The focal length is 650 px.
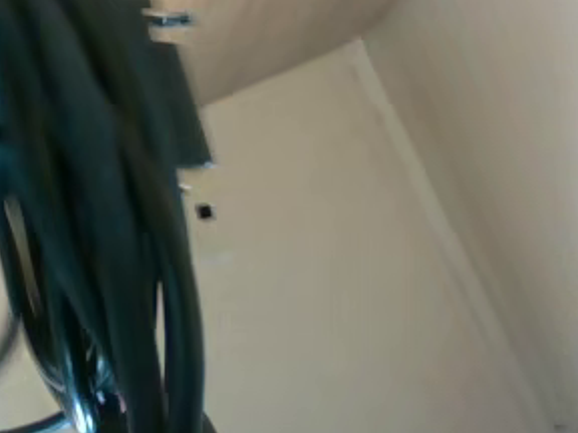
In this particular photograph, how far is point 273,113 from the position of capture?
0.971m

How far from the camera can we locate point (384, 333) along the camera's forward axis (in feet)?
3.216

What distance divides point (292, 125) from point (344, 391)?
1.289 feet

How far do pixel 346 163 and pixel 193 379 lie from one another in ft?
3.004

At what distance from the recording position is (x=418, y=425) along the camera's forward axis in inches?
38.63

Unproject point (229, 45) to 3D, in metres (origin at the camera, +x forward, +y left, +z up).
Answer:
(0.709, 0.066, 0.187)

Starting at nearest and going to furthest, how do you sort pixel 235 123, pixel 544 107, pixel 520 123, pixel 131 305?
pixel 131 305, pixel 544 107, pixel 520 123, pixel 235 123

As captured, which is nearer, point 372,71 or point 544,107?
point 544,107

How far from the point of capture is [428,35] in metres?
0.852

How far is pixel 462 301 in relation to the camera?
1.005 meters

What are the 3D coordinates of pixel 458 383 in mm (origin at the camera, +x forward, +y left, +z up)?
(996, -238, -241)

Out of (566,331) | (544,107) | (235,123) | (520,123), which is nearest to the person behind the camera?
(544,107)

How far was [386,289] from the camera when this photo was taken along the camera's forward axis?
3.233 feet

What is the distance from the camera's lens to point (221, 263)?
0.935 m

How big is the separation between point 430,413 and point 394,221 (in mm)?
281

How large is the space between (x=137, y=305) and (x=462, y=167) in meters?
0.879

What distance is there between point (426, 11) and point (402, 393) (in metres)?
0.527

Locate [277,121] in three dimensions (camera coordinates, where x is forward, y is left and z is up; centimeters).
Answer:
(97.2, 1.9, 14.0)

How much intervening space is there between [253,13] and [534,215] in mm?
428

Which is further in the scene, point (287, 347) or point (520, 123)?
point (287, 347)

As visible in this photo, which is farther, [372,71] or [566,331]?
[372,71]

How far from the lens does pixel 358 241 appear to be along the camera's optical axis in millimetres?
983

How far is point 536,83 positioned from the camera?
0.728 meters
